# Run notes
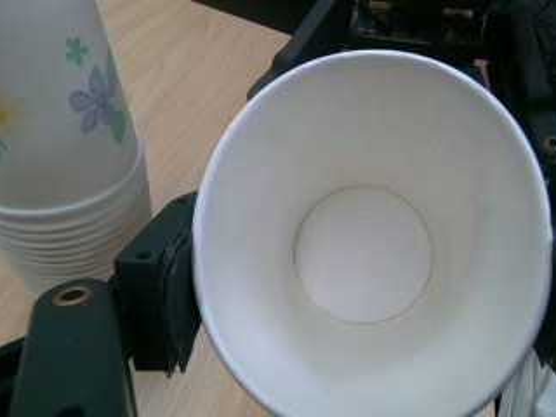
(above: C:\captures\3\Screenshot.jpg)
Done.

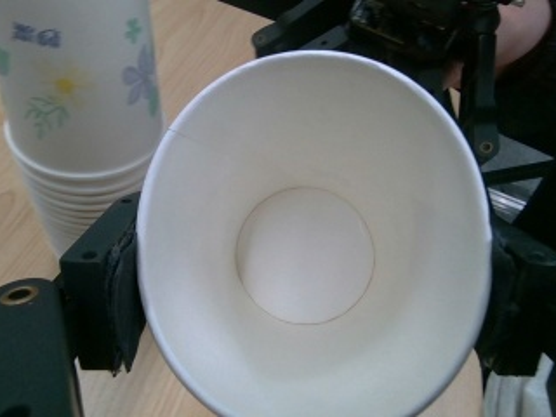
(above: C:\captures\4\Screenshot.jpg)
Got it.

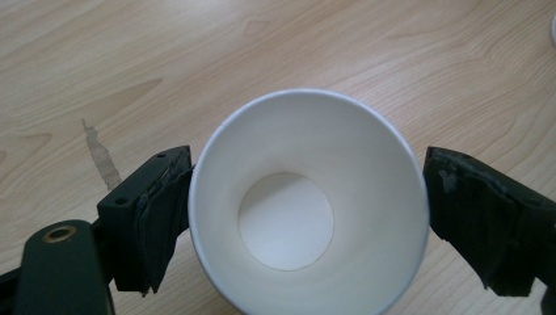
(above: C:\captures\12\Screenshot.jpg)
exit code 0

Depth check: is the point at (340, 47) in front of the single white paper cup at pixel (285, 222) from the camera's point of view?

No

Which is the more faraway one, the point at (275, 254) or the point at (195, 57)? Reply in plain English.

Comparing the point at (195, 57) and the point at (275, 254), the more distant object is the point at (195, 57).

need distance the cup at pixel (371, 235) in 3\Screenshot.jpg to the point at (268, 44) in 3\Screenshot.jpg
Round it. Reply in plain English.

The vector from the cup at pixel (371, 235) in 3\Screenshot.jpg to the point at (268, 44) in 3\Screenshot.jpg has a length of 16 inches.

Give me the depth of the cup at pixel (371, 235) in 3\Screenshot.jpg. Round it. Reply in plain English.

In camera coordinates, the cup at pixel (371, 235) in 3\Screenshot.jpg has a depth of 5 inches.

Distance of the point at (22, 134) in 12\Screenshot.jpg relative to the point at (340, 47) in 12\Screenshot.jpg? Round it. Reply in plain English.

Between the point at (340, 47) in 12\Screenshot.jpg and the point at (22, 134) in 12\Screenshot.jpg, the distance is 8 inches.

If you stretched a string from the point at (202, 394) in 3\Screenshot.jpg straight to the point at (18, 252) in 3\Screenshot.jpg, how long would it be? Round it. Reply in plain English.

In the real scene, the point at (202, 394) in 3\Screenshot.jpg and the point at (18, 252) in 3\Screenshot.jpg are separated by 5 inches, point to point.

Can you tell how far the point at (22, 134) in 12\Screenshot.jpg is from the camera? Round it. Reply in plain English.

The point at (22, 134) in 12\Screenshot.jpg has a depth from the camera of 7 inches.

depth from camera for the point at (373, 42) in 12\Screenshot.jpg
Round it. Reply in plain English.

From where the picture was taken, the point at (373, 42) in 12\Screenshot.jpg is about 8 inches away.

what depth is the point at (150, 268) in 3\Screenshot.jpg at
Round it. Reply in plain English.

The point at (150, 268) in 3\Screenshot.jpg appears at a camera distance of 3 inches.

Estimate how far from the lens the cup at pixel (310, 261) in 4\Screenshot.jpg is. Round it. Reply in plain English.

The cup at pixel (310, 261) in 4\Screenshot.jpg is at a depth of 5 inches.

